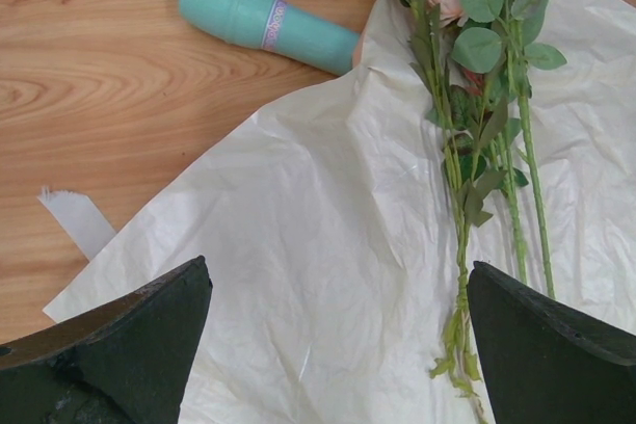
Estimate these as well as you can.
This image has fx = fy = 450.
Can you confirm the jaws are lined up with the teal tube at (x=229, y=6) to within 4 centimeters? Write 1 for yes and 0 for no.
0

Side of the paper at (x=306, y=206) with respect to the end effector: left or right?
Looks like left.

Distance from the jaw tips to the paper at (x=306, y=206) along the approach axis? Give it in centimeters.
10.7 centimeters.

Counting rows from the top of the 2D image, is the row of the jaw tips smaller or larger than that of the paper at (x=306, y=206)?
The row number is larger for the jaw tips.

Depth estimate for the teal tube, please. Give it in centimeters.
The depth is 30.1 centimeters.

